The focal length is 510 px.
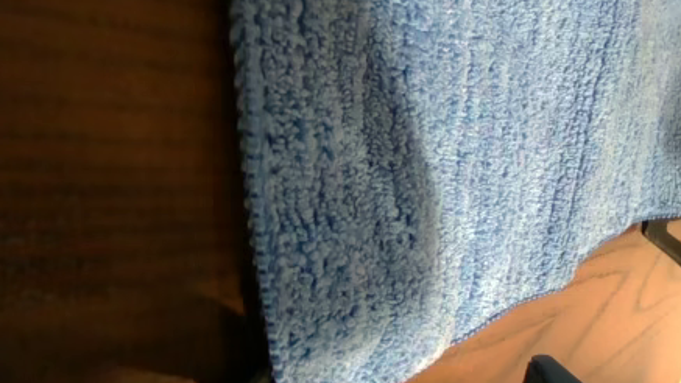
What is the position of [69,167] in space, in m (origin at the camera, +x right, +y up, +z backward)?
(-0.034, 0.003, -0.067)

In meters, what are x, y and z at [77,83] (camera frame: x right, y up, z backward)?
(-0.032, 0.013, -0.066)

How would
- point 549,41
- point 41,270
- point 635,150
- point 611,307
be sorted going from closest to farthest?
point 41,270 < point 549,41 < point 635,150 < point 611,307

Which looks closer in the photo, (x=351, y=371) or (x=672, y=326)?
(x=351, y=371)

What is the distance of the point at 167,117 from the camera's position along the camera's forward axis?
7.4 cm

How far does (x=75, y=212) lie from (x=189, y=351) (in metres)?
0.031

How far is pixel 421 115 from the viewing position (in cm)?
10.3

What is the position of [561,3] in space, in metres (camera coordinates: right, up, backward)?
(0.060, 0.051, -0.132)

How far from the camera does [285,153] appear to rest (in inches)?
3.25

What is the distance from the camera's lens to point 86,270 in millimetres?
72

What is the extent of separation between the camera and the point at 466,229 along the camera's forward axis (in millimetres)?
126

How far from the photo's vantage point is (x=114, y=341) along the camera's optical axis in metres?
0.077

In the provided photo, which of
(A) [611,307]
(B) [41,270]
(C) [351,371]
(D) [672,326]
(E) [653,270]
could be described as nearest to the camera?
(B) [41,270]

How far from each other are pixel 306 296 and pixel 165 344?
0.077 feet

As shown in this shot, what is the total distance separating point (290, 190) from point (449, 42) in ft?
0.157

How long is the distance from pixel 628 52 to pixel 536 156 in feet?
0.230

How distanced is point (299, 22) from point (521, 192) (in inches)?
3.55

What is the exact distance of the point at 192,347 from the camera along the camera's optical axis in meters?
0.086

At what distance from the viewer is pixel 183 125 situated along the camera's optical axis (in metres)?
0.076

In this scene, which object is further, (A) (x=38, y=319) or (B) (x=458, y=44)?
(B) (x=458, y=44)

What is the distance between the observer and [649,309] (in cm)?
35.5

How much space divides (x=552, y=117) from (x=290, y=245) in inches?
3.86
